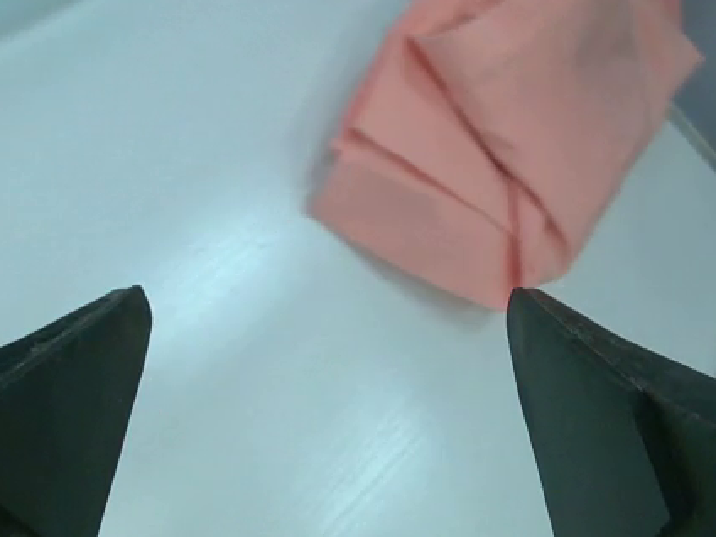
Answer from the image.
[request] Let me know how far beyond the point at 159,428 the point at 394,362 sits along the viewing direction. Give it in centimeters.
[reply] 7
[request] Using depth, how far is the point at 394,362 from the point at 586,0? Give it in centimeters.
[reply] 28
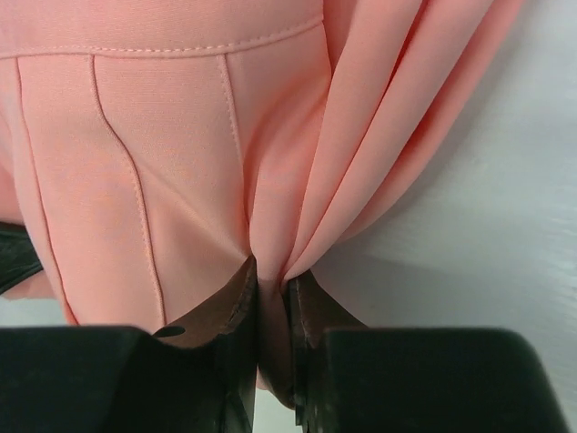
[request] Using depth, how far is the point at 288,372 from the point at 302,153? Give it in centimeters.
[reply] 7
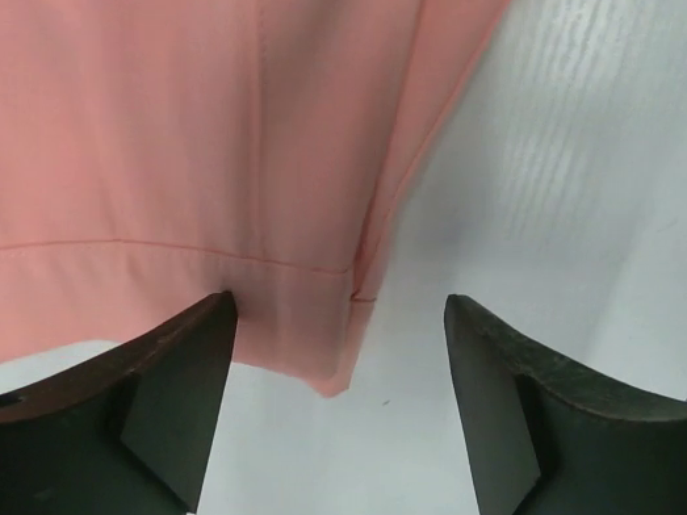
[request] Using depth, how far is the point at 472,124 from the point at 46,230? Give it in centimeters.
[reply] 13
